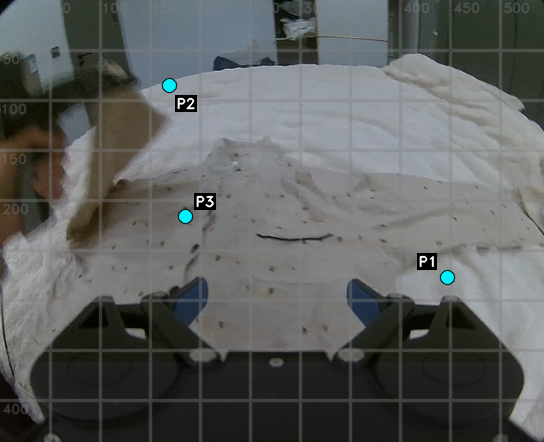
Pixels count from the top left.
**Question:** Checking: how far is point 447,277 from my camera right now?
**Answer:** Maybe 270 millimetres.

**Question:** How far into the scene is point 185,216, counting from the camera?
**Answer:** 388 millimetres or so.

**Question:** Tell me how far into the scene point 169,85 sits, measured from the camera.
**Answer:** I'd estimate 1128 millimetres.

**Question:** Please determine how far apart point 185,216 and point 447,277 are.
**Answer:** That's roughly 395 millimetres.

